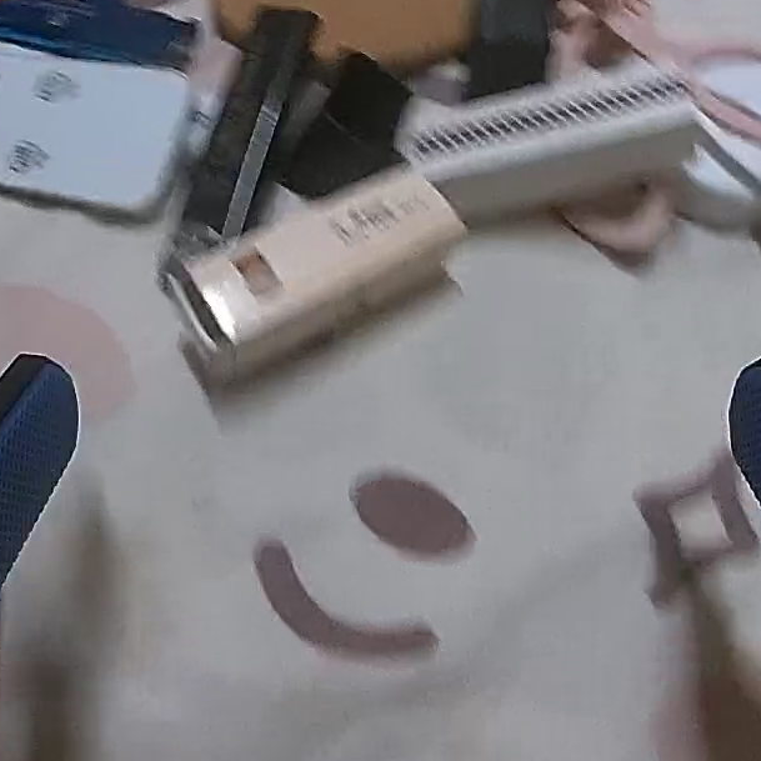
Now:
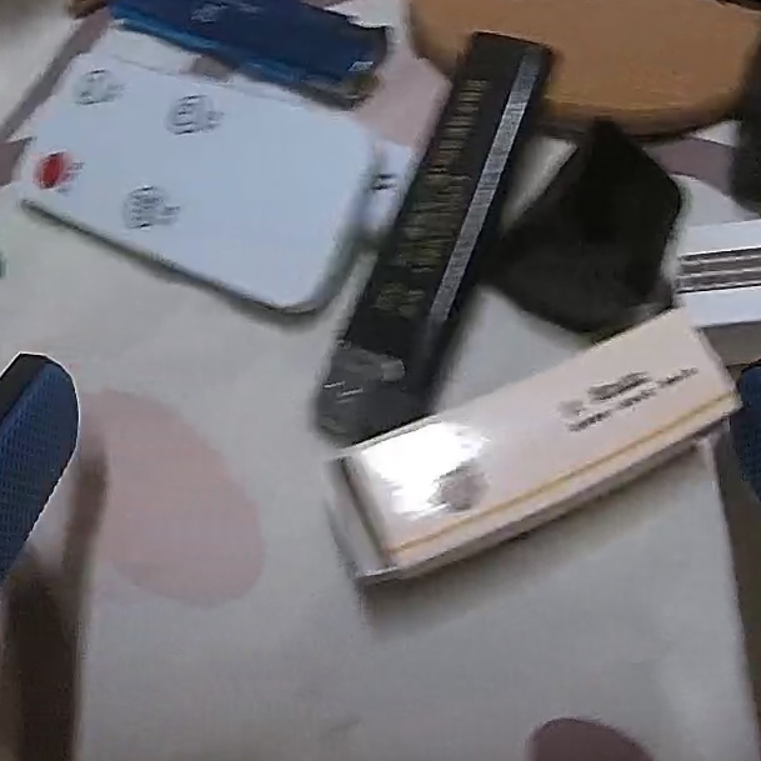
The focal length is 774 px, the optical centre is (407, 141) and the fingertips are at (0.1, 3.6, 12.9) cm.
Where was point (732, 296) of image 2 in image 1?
[447, 155]
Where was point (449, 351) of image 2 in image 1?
[254, 225]
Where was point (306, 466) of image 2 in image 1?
[160, 317]
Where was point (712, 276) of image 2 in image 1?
[432, 144]
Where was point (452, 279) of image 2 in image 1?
[252, 172]
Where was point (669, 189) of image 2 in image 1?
[397, 88]
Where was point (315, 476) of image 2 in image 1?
[167, 323]
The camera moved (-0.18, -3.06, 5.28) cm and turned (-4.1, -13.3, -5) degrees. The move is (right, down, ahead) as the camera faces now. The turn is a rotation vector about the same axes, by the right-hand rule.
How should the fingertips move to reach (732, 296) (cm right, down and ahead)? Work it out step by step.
Match in image 1: (447, 155)
Lens distortion: too large to triangulate
Depth ≈ 11.2 cm
Right of the camera ≈ 5.1 cm
Down from the camera ≈ 2.4 cm
From the fingertips = (right, down, depth) - fingertips = (5.1, 2.4, 11.2) - (0.1, 3.6, 12.9) = (5.0, -1.2, -1.7) cm
Is that point where the fingertips would close? maybe
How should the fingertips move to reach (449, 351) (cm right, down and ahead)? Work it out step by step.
Match in image 1: (254, 225)
Lens distortion: small
With the camera's turn undone = (254, 225) rotated by (4.1, 13.3, 5) degrees = (432, 163)
Shift in y = 163 - 351 = -188 px
Pixels from centre = 163 - 141 = 22 px
Depth = (focal length × move down - pixels from centre × move ahead) / shift = (774 × (-3.06) - 22 × 5.28) / (-188) = (-2368.44 - 116.16) / (-188) = -2484.6 / (-188) = 13.2 cm
Right of the camera = (x - centre x) × depth / focal length = (449 - 407) × 13.2 / 774 = 0.7 cm
Down from the camera = (y - centre y) × depth / focal length = (351 - 141) × 13.2 / 774 = 3.6 cm
From the fingertips = (right, down, depth) - fingertips = (0.7, 3.6, 13.2) - (0.1, 3.6, 12.9) = (0.6, 0.0, 0.3) cm
Is that point where the fingertips would close? yes
